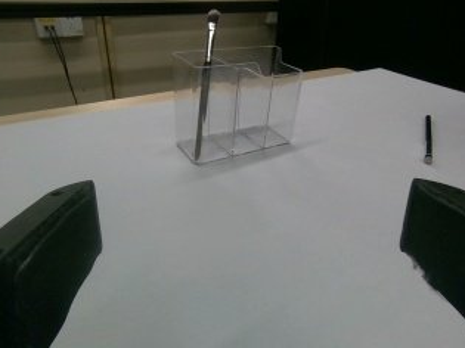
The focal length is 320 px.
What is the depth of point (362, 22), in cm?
130.4
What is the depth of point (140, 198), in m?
0.281
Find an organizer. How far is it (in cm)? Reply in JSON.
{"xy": [250, 84], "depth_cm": 30.9}
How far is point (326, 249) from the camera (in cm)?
23.8
